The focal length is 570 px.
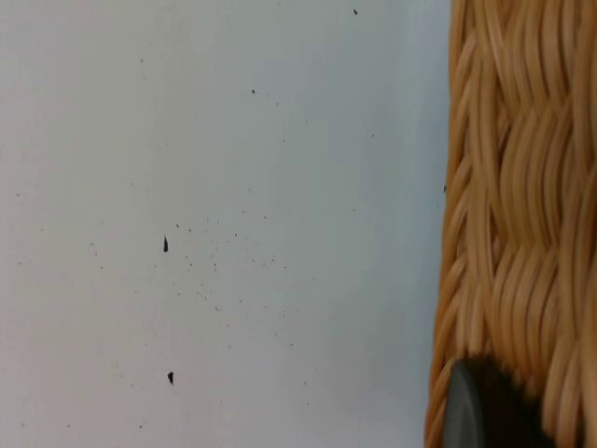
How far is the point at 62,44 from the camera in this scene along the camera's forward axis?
0.683 ft

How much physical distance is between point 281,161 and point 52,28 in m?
0.101

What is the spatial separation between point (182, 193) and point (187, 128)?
0.027m

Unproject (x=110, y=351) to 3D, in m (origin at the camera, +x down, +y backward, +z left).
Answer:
(0.045, -0.222, 0.074)

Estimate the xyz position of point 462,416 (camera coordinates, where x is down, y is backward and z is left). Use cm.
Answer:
(3.7, -11.7, -3.3)

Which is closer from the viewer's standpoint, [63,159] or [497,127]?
[497,127]

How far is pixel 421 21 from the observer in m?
0.297

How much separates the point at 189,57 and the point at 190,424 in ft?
0.496

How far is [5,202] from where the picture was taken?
200 millimetres

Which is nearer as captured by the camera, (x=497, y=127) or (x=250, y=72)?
(x=497, y=127)

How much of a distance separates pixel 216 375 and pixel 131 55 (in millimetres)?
134

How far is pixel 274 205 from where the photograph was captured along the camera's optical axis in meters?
0.251

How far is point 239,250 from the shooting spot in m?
0.244

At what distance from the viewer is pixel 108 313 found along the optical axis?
0.725ft

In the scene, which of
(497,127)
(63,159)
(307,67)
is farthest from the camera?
(307,67)

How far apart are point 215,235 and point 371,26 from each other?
128 millimetres

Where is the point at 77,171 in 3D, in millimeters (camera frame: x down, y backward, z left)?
(-23, -213, 83)

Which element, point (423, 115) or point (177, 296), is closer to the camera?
point (177, 296)

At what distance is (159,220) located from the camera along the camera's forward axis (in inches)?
9.06

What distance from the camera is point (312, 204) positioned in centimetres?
26.1

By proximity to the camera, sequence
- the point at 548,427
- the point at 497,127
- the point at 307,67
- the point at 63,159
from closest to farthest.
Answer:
the point at 548,427 < the point at 497,127 < the point at 63,159 < the point at 307,67

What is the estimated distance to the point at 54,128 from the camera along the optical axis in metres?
0.208

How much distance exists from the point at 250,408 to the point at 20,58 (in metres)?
0.164
